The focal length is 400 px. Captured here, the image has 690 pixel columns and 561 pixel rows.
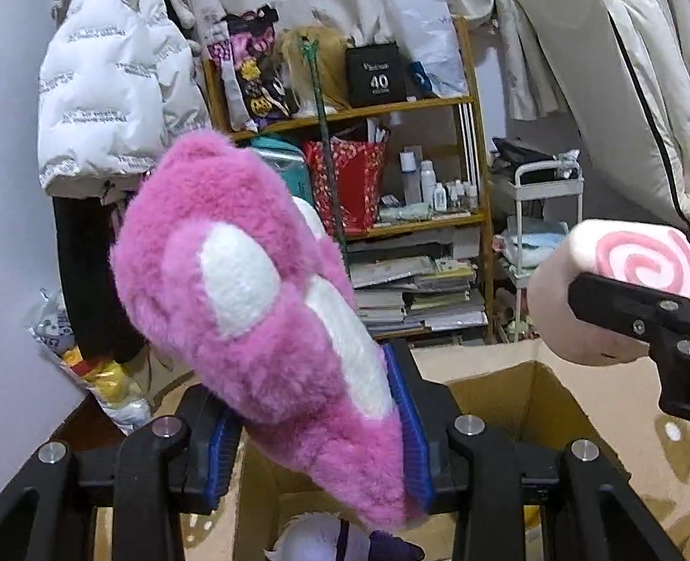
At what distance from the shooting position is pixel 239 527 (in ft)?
0.662

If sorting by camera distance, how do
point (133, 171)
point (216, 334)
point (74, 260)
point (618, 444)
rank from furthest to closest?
point (74, 260) → point (133, 171) → point (618, 444) → point (216, 334)

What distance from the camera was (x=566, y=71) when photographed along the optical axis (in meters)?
0.873

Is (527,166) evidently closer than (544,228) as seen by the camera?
Yes

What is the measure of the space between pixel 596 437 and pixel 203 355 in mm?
269

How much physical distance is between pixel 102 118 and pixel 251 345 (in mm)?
772

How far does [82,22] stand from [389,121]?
0.960 meters

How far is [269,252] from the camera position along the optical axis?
8.0 cm

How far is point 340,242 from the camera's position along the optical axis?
0.988m

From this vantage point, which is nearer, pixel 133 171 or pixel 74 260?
pixel 133 171

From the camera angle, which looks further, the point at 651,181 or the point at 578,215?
the point at 578,215

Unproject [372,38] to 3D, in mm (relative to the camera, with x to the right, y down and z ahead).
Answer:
(87, -678, 969)

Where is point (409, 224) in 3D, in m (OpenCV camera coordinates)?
(0.176, -0.150, 1.066)

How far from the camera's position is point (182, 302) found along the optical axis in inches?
2.65

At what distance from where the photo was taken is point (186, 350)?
7.3 centimetres

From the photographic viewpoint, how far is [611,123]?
2.501 feet

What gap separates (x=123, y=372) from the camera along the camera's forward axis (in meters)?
0.972

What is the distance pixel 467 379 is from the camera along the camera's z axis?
0.988 ft

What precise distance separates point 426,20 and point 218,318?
1.076 metres

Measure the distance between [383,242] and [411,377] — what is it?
3.420ft

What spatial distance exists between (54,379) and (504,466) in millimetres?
1280

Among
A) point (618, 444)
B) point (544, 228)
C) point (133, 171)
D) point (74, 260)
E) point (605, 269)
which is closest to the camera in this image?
point (605, 269)

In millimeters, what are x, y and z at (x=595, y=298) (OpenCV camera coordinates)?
(95, 8, 128)
